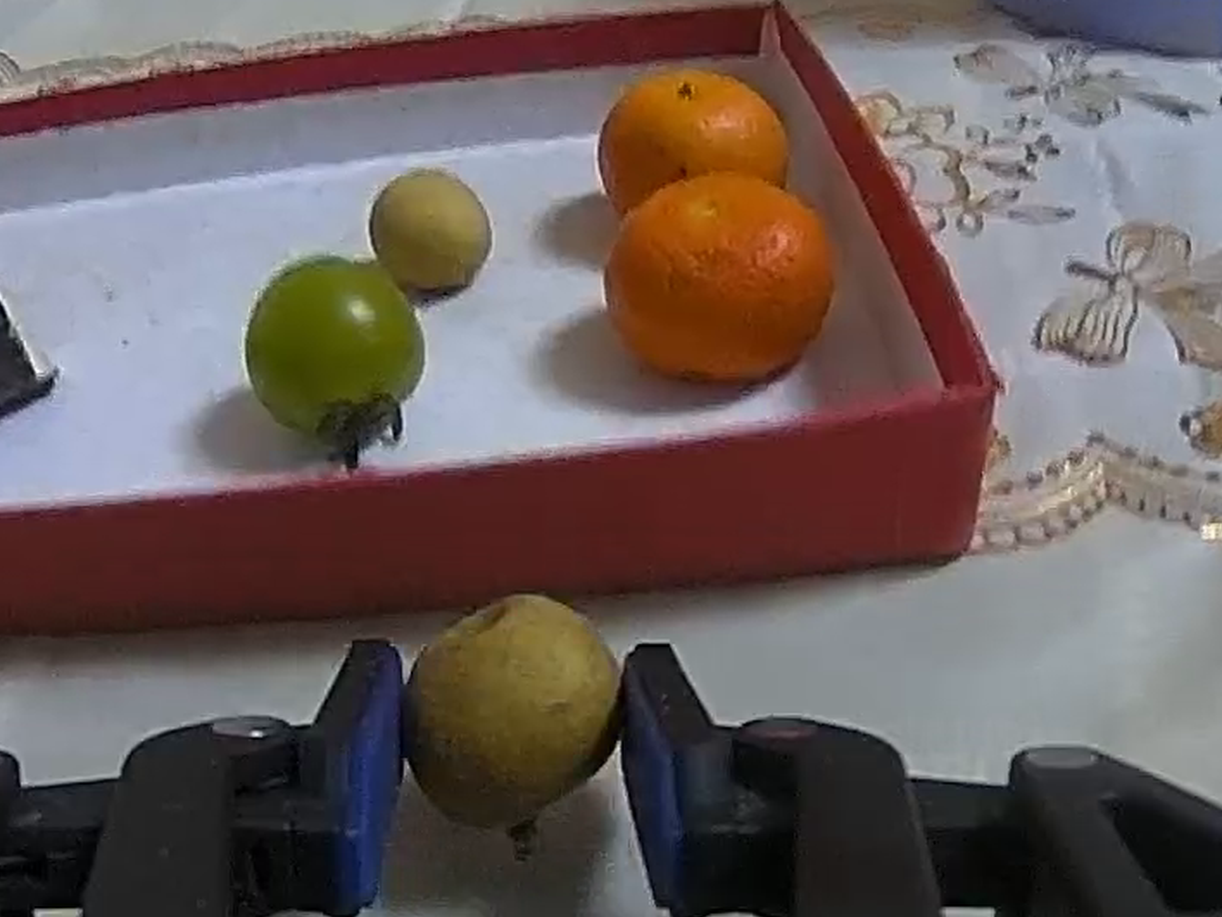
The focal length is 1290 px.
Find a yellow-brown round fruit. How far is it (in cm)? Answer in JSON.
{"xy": [511, 708], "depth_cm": 13.2}
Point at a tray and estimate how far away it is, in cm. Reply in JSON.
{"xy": [128, 216], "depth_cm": 35.5}
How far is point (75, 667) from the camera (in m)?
0.205
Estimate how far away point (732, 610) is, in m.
0.200
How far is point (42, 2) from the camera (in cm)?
59.6
